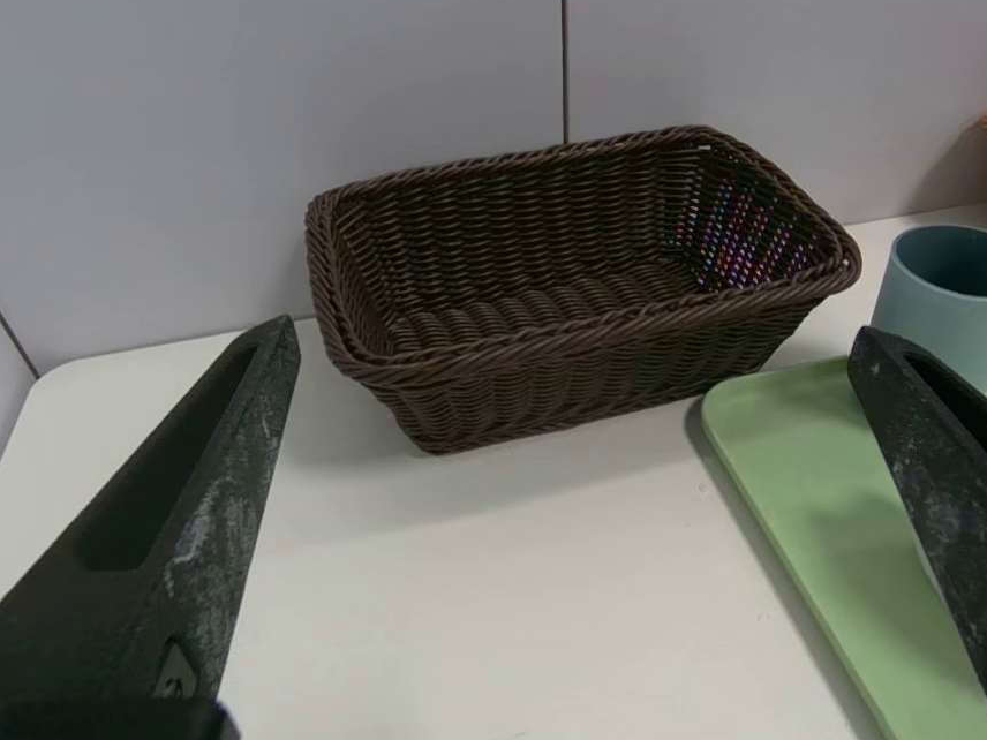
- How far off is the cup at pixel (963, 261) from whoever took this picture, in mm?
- 410 mm
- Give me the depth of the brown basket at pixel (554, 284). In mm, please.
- 555 mm
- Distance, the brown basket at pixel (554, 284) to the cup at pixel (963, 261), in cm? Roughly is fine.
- 26 cm
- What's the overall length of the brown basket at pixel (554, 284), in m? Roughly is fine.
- 0.29 m
